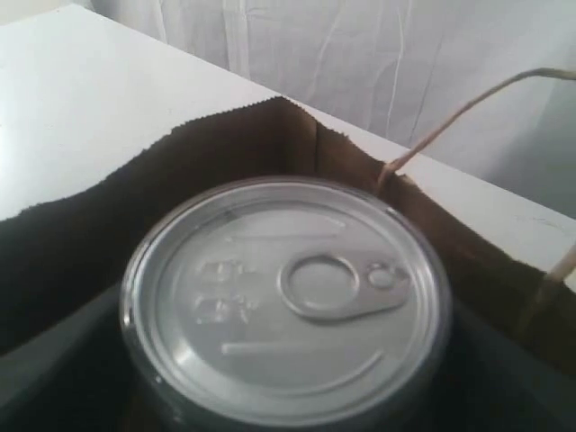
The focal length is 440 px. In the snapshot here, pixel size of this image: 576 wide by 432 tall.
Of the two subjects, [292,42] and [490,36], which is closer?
[490,36]

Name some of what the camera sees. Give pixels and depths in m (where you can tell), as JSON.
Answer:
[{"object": "twisted paper handle", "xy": [436, 134], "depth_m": 0.646}, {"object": "dark tin", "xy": [288, 298]}]

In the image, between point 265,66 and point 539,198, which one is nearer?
point 539,198

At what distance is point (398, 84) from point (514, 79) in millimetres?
153

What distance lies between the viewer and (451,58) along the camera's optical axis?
1.862 feet

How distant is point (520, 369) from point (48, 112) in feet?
2.399

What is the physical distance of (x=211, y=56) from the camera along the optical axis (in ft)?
2.829

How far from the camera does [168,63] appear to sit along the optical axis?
785 millimetres

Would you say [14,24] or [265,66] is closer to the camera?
[265,66]

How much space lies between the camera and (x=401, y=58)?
61.1 centimetres

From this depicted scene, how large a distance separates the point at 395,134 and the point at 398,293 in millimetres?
637

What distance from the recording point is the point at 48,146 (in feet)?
1.993

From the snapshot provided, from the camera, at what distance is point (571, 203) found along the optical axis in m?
0.583

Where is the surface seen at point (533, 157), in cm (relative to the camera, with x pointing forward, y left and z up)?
(58.1, -32.0, 5.1)

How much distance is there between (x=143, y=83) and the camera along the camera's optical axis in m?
0.731

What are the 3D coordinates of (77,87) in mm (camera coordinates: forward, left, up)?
(725, 337, 176)

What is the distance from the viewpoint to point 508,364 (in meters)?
0.071

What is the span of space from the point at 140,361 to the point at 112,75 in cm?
76.6
